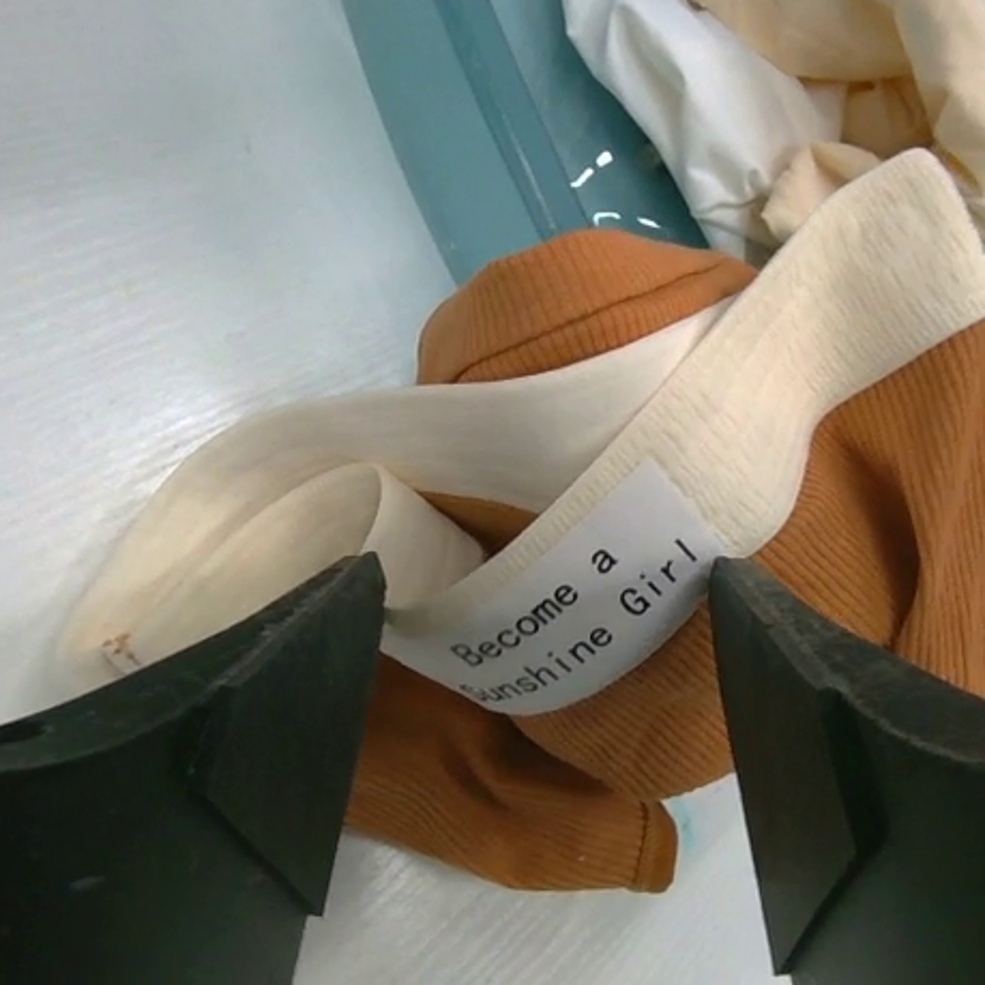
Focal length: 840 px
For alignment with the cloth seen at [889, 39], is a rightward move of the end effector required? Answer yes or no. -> Yes.
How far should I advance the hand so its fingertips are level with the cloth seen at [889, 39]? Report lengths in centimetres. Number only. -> 18.5
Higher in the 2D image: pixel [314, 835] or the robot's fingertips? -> The robot's fingertips.
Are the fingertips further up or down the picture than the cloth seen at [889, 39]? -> Down.
